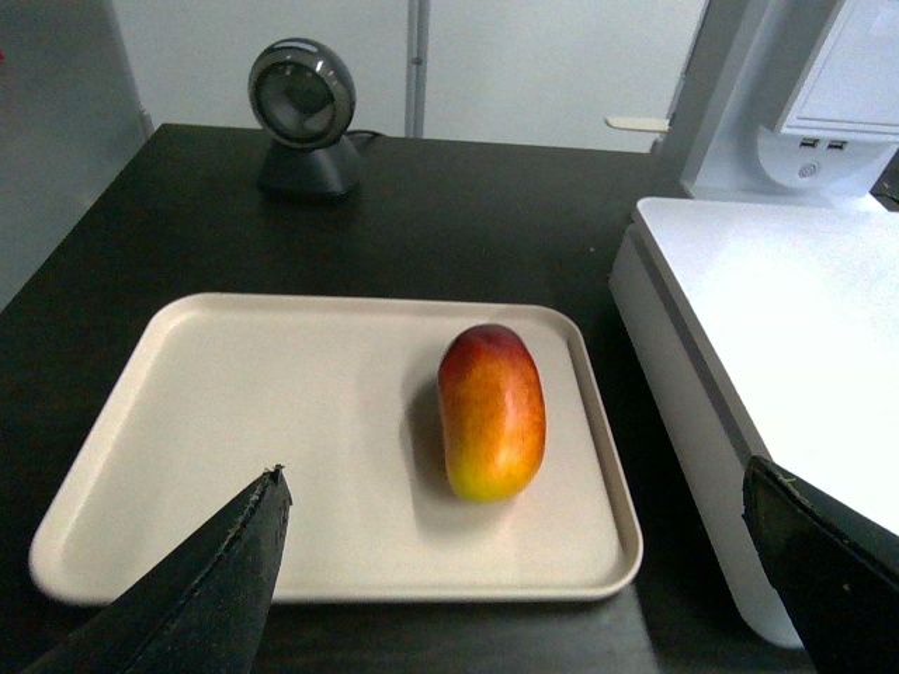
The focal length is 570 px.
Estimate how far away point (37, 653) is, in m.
0.245
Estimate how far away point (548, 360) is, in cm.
39.8
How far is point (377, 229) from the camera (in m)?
0.512
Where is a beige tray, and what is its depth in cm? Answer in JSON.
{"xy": [239, 385], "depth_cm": 36.2}
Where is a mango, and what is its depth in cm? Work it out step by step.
Location: (488, 378)
Edge pixels: (441, 417), (543, 406)
Apparent size = sqrt((543 - 441)**2 + (417 - 406)**2) = 103 px
Actual size ~ 5.5 cm
Depth = focal length * actual size / apparent size = 570 * 5.5 / 103 = 30.4 cm
